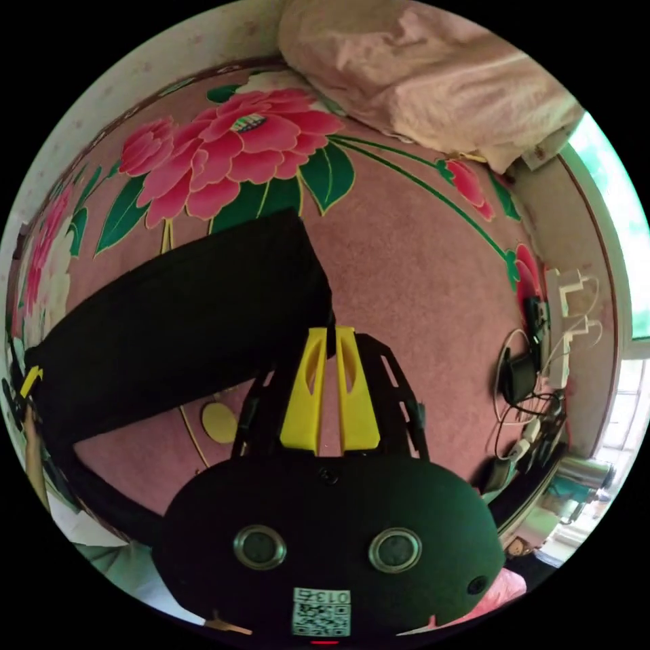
### What's the depth to the spot at pixel x=473, y=443 (cm)?
23.2 cm

### Quick one: depth of the spot at pixel x=392, y=293 (cm)?
23.2 cm

### Distance of the spot at pixel x=190, y=288 from the lens (cm)?
20.4 cm

### What's the distance from my viewpoint to the spot at pixel x=346, y=322 (cm)?
22.3 cm

